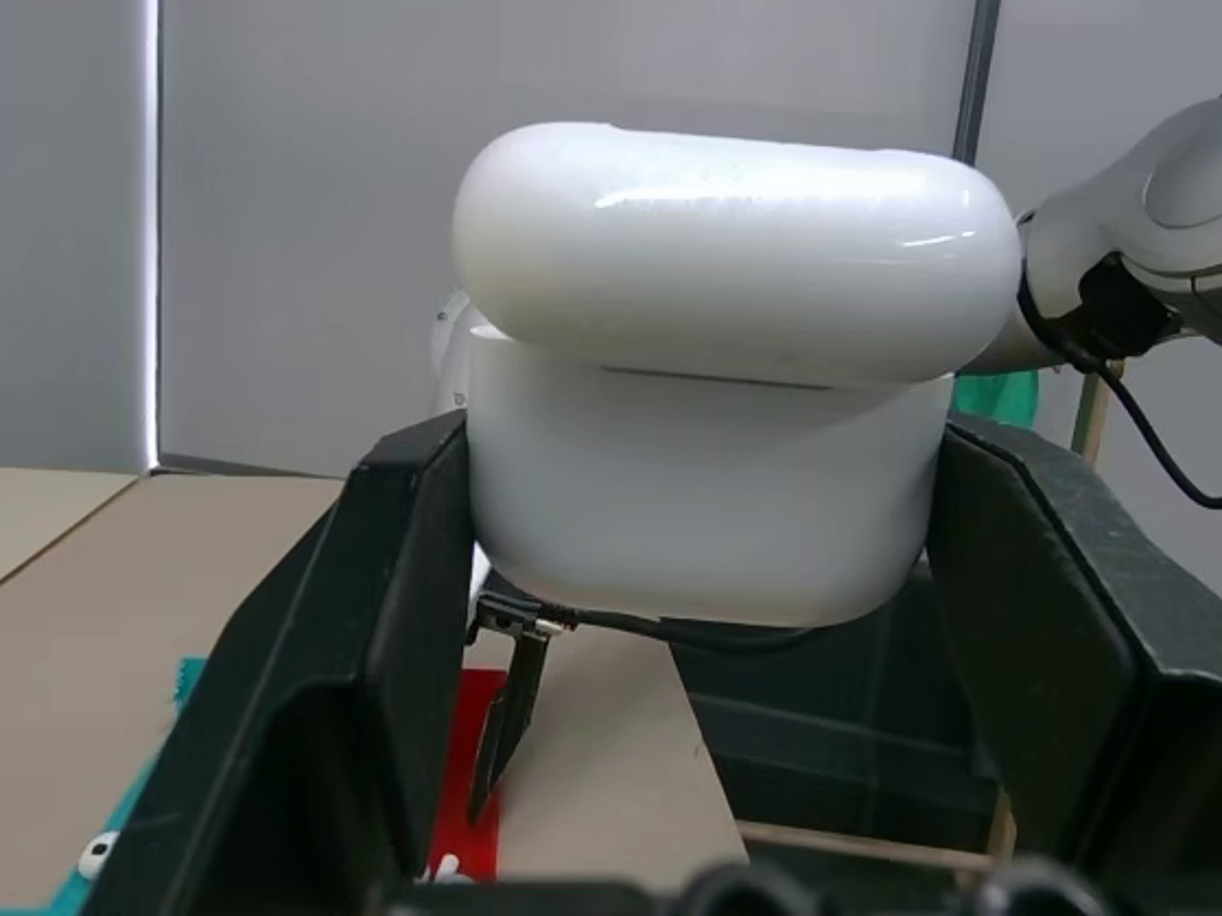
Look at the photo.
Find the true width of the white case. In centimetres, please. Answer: roughly 5.0 cm
